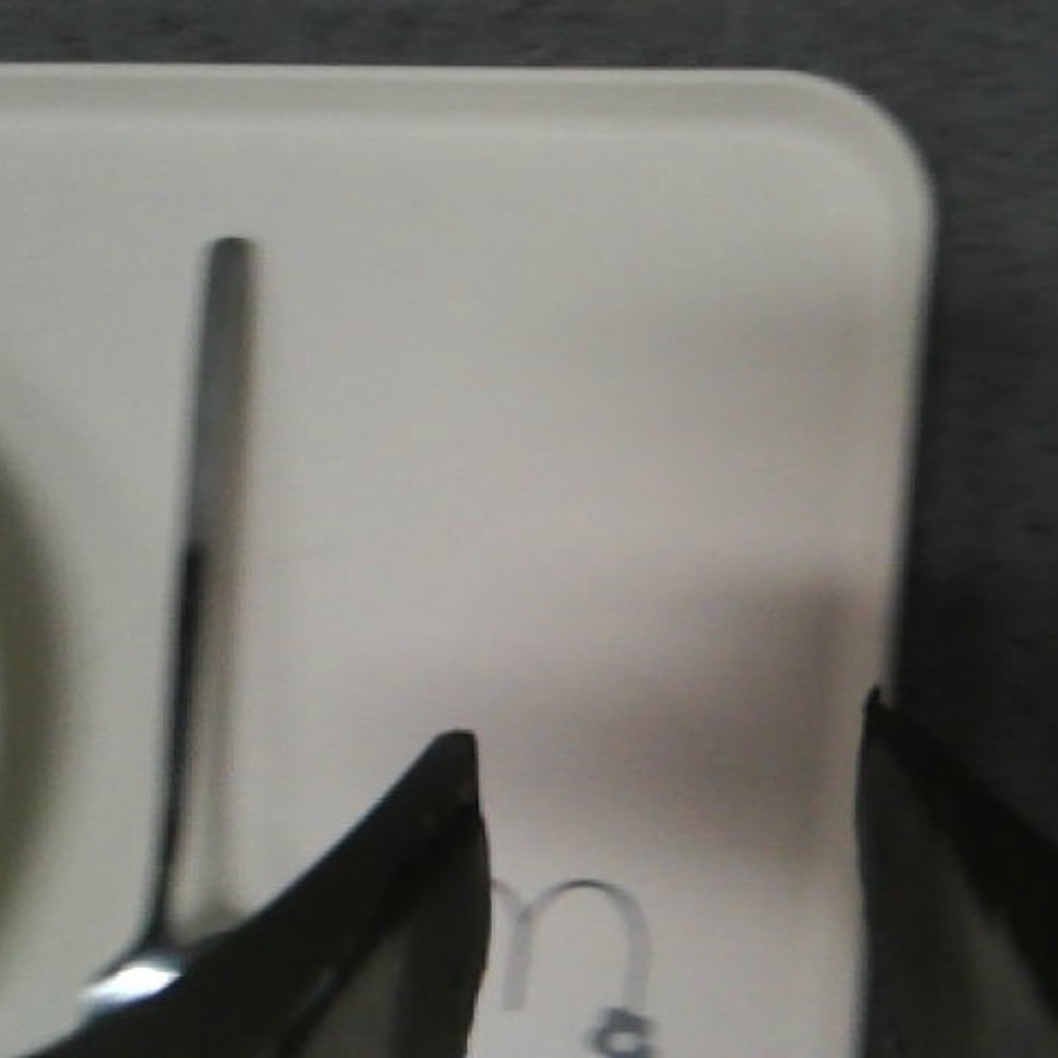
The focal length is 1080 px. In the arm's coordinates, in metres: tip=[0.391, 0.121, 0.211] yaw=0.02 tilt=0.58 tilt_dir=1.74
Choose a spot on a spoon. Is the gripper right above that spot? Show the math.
Spoon: at (157, 957)
Where the gripper would land: (724, 773)
Offset right in the image ≈ -0.106 m
Offset up in the image ≈ -0.031 m
Image right, in the arm's axes = (cos(yaw), sin(yaw)) = (cos(0.02), sin(0.02)) = (1.000, 0.020)
Image up, in the arm's axes = (-sin(yaw), cos(yaw)) = (-0.020, 1.000)
Move = offset right × image right + offset up × image up = -0.106 × (1.000, 0.020) + (-0.031) × (-0.020, 1.000) = (-0.105, -0.033) m
New position = tip + move = (0.391, 0.121) + (-0.105, -0.033) = (0.286, 0.088) m
Distance to move = √((-0.105)² + (-0.033)²) = 0.110 m
Lined up (within 0.02 m)? 0.110 ≥ 0.02, so no
